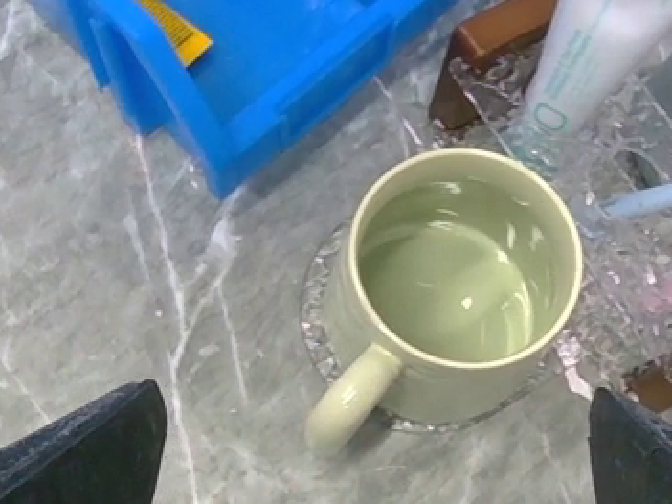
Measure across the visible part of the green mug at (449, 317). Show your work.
Actual span ≈ 11.8 cm
Endpoints: (434, 423), (473, 150)
Span in the image = √((473 − 434)² + (423 − 150)²) = 276 px
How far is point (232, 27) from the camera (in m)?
0.432
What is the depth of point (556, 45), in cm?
33.1
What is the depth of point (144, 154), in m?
0.408
